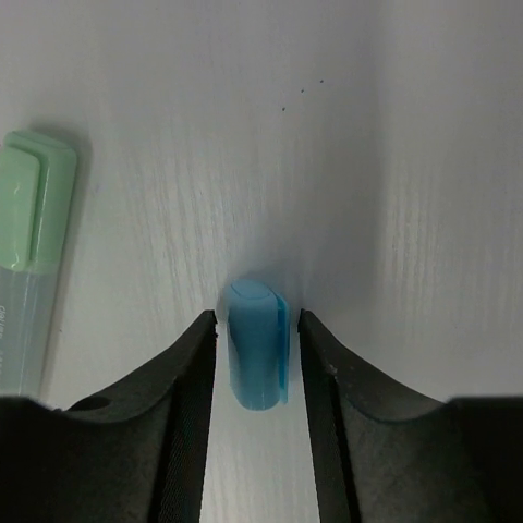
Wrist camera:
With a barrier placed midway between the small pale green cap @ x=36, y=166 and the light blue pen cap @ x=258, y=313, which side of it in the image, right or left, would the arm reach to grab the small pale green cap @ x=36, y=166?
left
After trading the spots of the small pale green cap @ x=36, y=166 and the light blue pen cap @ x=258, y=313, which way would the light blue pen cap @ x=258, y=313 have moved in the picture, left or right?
left
